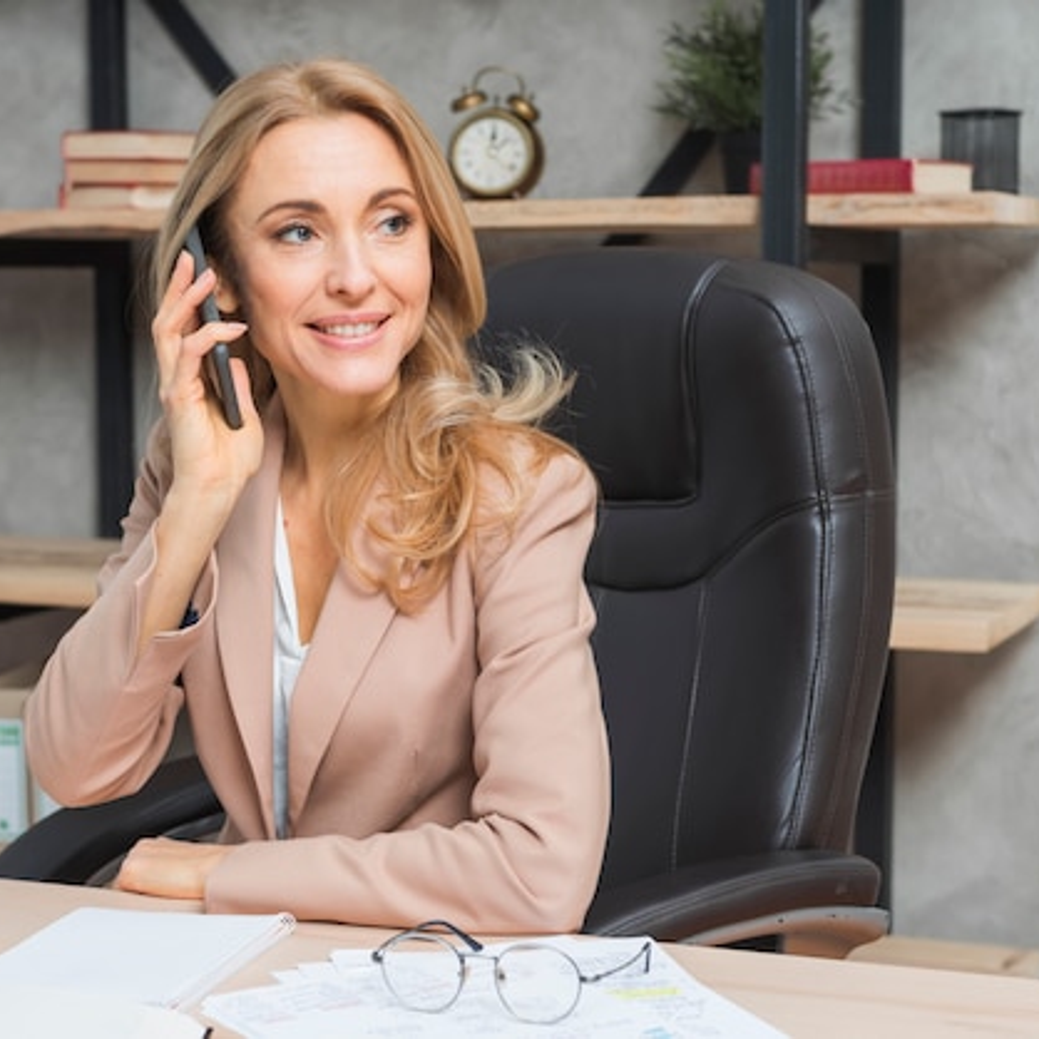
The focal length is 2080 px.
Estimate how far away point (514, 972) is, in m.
1.177
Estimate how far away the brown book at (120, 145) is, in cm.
274.4
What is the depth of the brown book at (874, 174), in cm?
246.7
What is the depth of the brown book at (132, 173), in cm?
274.8
